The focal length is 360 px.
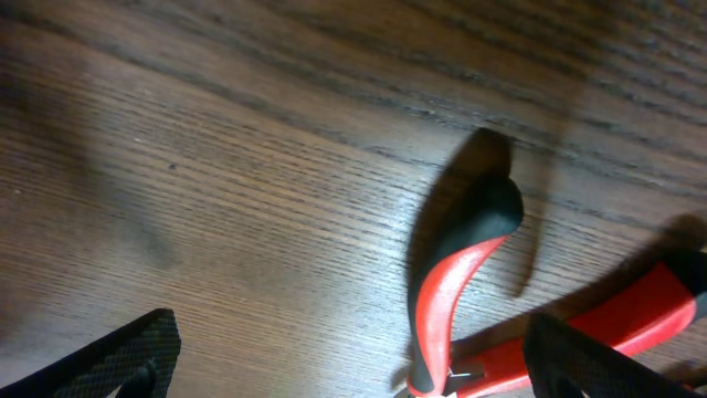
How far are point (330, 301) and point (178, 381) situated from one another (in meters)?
0.089

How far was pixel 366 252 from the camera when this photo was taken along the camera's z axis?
0.315 feet

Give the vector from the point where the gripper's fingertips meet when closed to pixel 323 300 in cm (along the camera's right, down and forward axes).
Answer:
(-0.8, -0.4, 1.4)

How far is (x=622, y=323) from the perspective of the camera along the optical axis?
9.2 centimetres

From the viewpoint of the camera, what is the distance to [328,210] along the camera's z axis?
0.290 feet

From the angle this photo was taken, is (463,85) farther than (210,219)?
No

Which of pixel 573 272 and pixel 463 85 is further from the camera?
pixel 573 272

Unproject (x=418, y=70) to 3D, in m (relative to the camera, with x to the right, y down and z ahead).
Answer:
(0.013, -0.024, 0.067)

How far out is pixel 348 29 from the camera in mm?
64

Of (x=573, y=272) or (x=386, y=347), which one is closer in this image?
(x=573, y=272)

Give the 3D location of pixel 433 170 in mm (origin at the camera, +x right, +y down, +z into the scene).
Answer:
(18, -6, 80)

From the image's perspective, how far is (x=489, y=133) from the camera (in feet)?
0.241

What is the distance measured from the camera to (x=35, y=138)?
0.082 m

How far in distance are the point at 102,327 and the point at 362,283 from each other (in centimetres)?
9.9

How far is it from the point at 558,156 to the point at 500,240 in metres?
0.022

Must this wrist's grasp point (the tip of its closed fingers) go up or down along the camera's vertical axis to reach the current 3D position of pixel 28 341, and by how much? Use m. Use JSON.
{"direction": "down", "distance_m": 0.020}

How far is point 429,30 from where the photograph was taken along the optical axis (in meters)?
0.063

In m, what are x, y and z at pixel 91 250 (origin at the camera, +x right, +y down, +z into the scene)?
(-0.076, 0.015, 0.104)

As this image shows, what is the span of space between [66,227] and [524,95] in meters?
0.119

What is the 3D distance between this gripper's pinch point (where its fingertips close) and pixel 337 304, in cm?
1.6

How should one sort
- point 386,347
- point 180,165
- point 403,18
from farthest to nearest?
1. point 386,347
2. point 180,165
3. point 403,18

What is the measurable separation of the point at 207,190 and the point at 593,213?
0.303ft

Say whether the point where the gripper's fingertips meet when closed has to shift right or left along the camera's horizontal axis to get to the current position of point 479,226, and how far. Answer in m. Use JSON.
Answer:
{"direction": "right", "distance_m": 0.027}

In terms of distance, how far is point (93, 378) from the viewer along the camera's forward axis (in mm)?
65

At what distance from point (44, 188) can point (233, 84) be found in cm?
6.2

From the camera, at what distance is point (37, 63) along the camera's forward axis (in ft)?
0.234

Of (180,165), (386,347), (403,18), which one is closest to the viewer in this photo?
(403,18)
